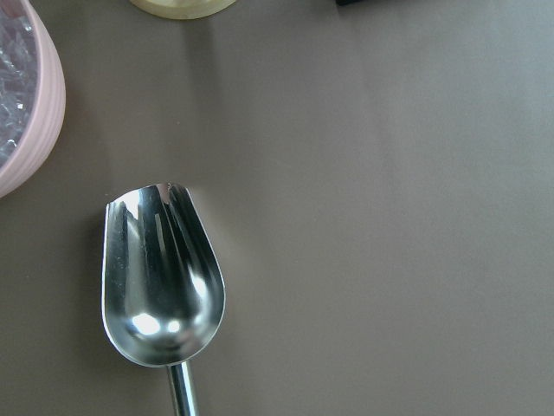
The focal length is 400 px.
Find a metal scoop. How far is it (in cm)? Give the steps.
Position in the image: (162, 281)
Edges: (102, 299), (224, 299)
Apparent size = 224 - 102 = 122 px
Actual size: about 9.7 cm
Depth = focal length * actual size / apparent size = 400 * 9.7 / 122 = 31.8 cm
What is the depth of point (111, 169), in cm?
35.4
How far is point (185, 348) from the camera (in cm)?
31.6
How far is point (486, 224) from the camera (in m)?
0.353
